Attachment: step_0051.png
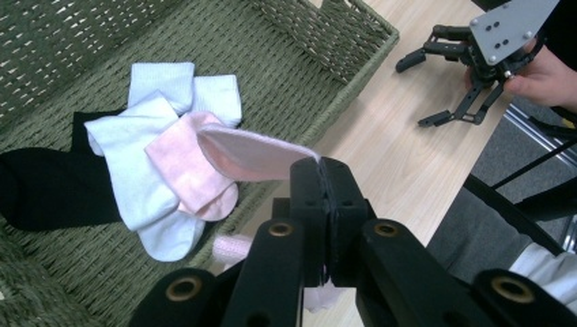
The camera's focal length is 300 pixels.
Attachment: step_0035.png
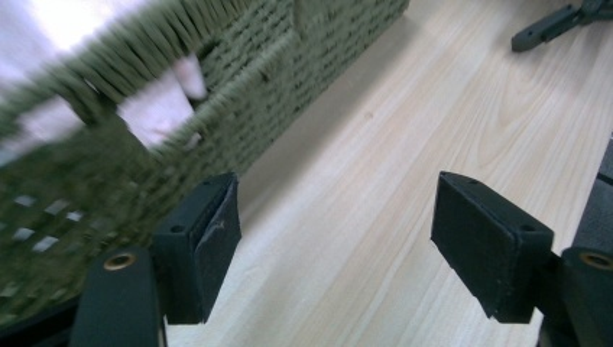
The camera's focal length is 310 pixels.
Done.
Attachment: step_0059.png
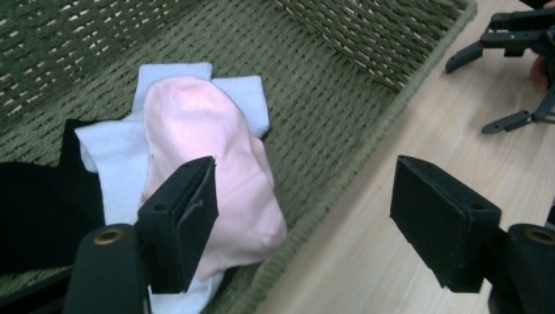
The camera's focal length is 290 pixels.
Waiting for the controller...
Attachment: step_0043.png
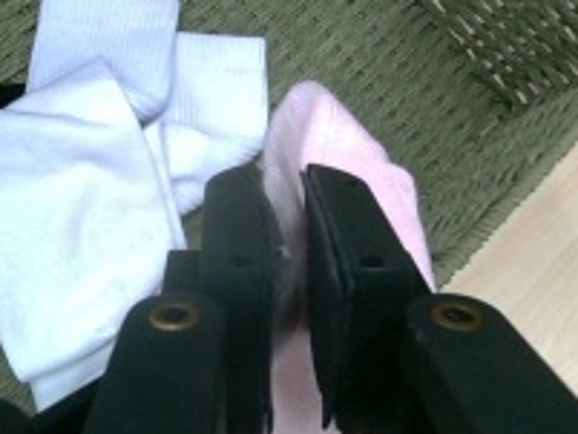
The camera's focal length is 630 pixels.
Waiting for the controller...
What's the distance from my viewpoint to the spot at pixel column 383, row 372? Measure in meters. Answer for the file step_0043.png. around 0.083 m
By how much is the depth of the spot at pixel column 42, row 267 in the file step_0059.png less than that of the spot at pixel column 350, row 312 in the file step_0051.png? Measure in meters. 0.120 m
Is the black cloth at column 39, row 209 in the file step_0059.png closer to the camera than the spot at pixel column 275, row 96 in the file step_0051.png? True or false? true
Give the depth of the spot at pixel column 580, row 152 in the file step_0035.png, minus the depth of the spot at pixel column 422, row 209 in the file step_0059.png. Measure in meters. 0.140 m
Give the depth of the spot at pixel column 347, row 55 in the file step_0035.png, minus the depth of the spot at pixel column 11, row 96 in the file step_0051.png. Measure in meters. -0.077 m
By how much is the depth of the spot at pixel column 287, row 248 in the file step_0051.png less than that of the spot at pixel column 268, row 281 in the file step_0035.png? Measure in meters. 0.101 m
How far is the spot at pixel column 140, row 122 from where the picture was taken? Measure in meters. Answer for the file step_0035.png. around 0.141 m
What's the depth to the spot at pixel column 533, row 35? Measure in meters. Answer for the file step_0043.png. around 0.324 m
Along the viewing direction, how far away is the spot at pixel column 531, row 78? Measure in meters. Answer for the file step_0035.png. around 0.248 m
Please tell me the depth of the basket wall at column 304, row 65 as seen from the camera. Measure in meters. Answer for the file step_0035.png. around 0.164 m
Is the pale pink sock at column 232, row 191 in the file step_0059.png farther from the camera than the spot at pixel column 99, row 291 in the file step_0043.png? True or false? false
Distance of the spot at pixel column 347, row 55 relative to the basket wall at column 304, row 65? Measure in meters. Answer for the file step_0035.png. around 0.060 m
